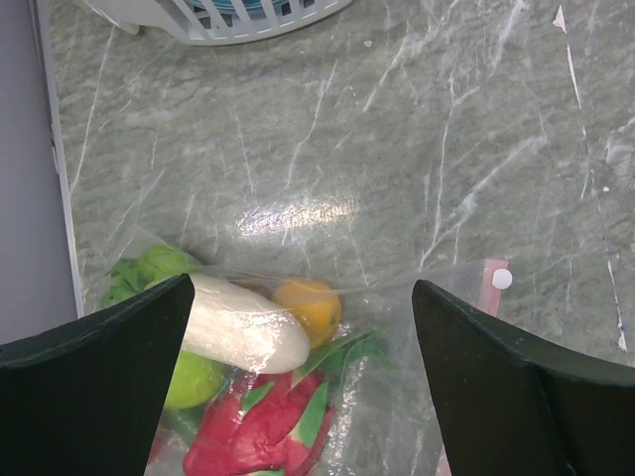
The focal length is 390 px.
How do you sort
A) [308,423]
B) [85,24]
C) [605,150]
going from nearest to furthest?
[308,423] → [605,150] → [85,24]

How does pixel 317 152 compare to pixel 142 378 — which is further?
pixel 317 152

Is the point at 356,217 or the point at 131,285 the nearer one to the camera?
the point at 131,285

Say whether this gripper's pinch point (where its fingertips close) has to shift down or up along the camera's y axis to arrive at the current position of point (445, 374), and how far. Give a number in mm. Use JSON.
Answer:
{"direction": "down", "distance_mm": 21}

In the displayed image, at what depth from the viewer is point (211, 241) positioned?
1.249 feet

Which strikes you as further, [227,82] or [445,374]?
[227,82]

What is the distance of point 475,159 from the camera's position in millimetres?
359

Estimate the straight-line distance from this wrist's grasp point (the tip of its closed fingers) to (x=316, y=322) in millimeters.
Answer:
163

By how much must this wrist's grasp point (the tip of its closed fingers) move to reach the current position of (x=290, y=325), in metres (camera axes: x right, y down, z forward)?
(-0.012, 0.042, 0.124)

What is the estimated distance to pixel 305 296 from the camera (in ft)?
1.019

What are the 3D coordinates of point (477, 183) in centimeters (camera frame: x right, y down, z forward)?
(15.0, -5.2, 35.8)

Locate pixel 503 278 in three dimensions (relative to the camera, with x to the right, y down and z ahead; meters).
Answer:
(0.141, 0.028, 0.291)

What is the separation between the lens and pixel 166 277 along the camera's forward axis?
11.90 inches

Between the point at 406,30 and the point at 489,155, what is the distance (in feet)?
0.471

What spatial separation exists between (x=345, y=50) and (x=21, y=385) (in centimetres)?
38.1

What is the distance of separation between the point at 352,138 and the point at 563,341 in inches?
10.53

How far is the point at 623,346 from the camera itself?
13.44 inches

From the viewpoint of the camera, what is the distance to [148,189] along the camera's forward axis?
0.389 metres

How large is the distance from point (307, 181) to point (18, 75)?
331 millimetres

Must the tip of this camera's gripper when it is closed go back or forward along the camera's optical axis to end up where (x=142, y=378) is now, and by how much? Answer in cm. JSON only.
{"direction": "back", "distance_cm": 3.9}

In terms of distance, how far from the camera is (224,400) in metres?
0.302

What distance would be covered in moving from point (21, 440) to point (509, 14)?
449 mm

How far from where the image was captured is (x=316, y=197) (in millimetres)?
372

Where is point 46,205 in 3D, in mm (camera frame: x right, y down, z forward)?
(-287, -37, 409)

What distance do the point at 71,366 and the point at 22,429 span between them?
0.56 inches

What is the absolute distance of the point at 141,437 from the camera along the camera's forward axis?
0.362 ft

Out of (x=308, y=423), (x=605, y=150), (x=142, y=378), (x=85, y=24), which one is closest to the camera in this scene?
(x=142, y=378)
